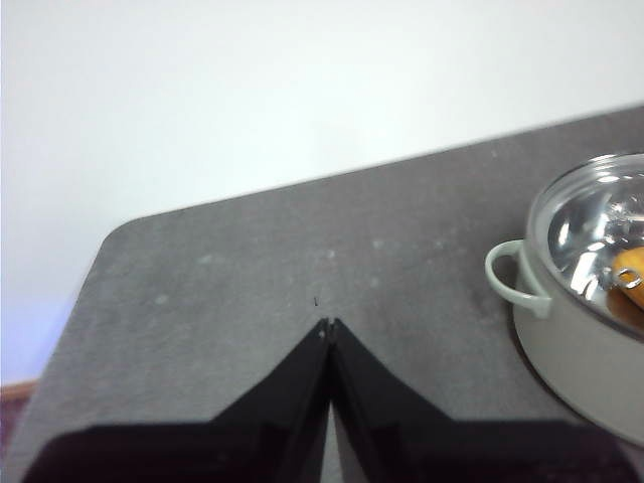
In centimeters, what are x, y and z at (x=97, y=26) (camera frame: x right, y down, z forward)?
(-30.0, -27.9, 59.3)

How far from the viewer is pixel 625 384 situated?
12.48 inches

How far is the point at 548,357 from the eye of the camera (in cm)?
37.7

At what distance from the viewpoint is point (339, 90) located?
2.219 ft

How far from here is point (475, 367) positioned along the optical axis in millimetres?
459

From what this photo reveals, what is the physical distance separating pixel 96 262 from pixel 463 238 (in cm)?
55.8

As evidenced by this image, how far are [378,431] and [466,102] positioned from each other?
71.8 centimetres

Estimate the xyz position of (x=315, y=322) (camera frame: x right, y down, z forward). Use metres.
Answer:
(-0.017, 0.096, 0.544)

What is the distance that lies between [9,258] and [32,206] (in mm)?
128

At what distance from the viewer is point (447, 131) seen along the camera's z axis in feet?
2.430

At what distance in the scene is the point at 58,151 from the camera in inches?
27.26

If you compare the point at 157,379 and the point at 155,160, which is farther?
the point at 155,160

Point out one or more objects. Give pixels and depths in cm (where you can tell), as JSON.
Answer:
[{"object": "corn", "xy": [631, 270]}, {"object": "lid", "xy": [589, 222], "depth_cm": 42.7}]

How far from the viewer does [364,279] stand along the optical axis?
0.582m

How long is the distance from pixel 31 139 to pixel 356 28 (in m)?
0.499

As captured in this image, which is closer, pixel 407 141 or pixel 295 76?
pixel 295 76

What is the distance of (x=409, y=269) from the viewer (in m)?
0.580

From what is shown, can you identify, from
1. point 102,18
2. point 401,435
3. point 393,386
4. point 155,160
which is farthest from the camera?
point 155,160
